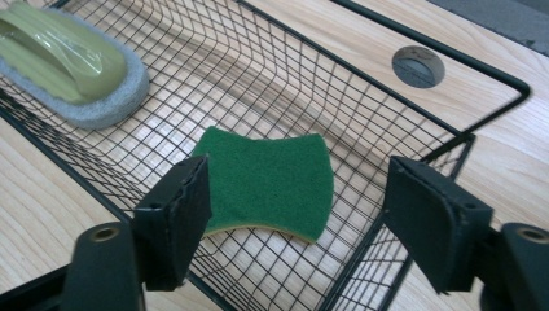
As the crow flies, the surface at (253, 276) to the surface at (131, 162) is 13.0 centimetres.
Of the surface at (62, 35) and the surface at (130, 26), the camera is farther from the surface at (130, 26).
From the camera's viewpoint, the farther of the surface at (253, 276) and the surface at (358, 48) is the surface at (358, 48).
